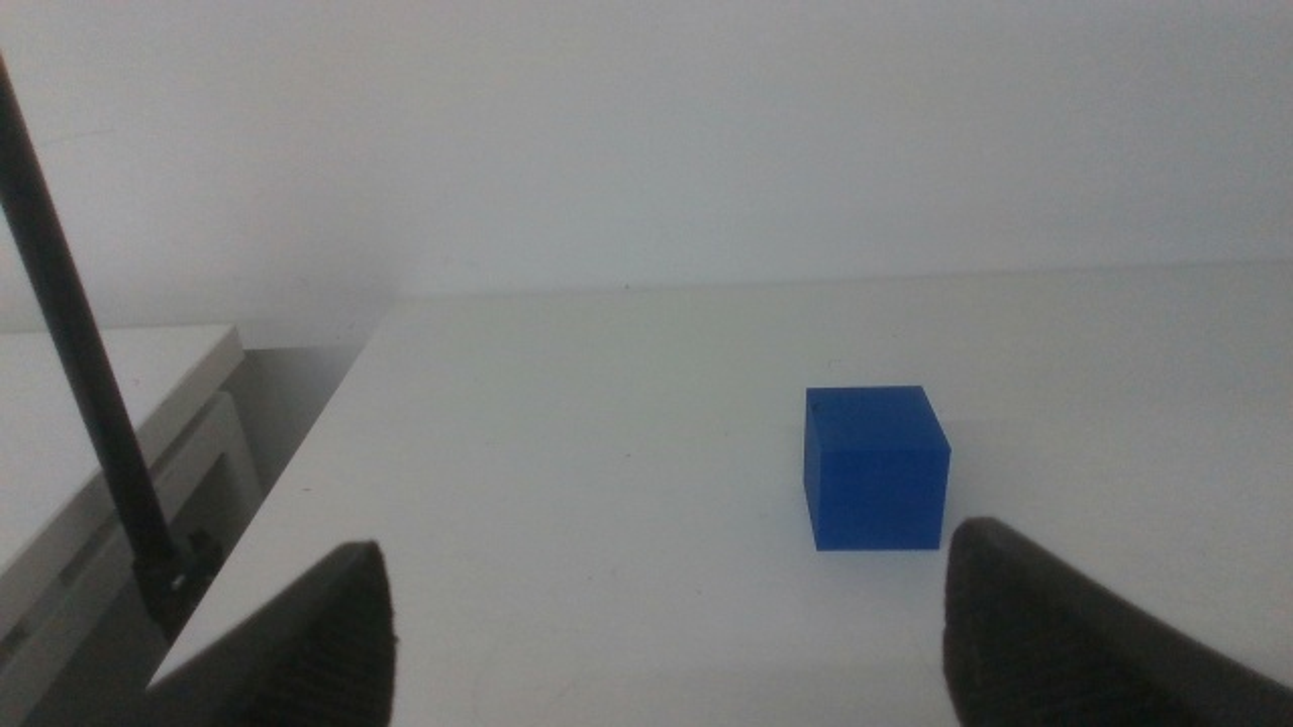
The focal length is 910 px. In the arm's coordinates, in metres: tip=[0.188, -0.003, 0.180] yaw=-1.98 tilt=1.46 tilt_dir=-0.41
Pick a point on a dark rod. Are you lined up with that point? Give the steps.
Dark rod: at (83, 364)
Going straight down, the gripper lands: below the picture
Gap right in the picture ≈ -0.264 m
Gap up in the picture ≈ 0.282 m
Picture right, in the arm's axes = (cos(yaw), sin(yaw)) = (cos(-1.98), sin(-1.98)) = (-0.398, -0.917)
Picture up, in the arm's axes = (-sin(yaw), cos(yaw)) = (0.917, -0.398)
Move = gap right * picture right + gap up * picture up = -0.264 * (-0.398, -0.917) + 0.282 * (0.917, -0.398) = (0.364, 0.130) m
New position = tip + move = (0.188, -0.003) + (0.364, 0.130) = (0.552, 0.127) m
Distance to move = sqrt(0.364^2 + 0.130^2) = 0.387 m
Lined up (within 0.02 m)? 0.387 >= 0.02, so no
